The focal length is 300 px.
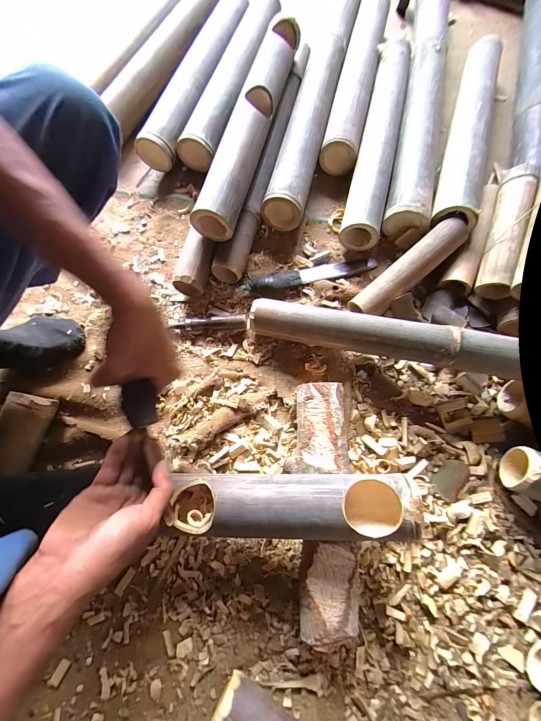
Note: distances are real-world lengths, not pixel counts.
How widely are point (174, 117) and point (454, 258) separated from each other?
2.091ft

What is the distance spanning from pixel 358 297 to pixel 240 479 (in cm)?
34.8

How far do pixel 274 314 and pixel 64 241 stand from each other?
301 millimetres

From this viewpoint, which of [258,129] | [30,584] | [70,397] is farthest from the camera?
[258,129]

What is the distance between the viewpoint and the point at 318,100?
596mm

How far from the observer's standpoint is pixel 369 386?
1.635 feet

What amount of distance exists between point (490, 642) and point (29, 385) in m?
0.795

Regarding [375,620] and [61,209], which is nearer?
[61,209]

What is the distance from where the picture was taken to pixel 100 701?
0.388 metres

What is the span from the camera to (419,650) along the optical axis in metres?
0.390

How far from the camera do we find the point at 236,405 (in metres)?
0.489

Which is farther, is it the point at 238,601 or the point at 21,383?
the point at 21,383

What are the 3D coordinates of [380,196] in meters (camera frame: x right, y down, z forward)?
(0.199, -0.298, 0.535)

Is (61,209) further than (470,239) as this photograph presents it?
No

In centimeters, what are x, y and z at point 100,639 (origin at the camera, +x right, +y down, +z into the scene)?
(-23.5, 38.8, 41.0)

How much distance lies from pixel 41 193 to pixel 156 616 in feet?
1.727

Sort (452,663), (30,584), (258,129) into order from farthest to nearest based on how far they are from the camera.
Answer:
(258,129) → (452,663) → (30,584)

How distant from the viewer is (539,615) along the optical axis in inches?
15.63

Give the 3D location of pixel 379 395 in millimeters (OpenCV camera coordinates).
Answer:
(182, 59, 495)

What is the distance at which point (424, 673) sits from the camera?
381 mm

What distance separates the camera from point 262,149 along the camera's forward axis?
1.851 feet

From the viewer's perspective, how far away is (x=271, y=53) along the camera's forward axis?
1.886ft

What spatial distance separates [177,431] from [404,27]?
115.3 cm
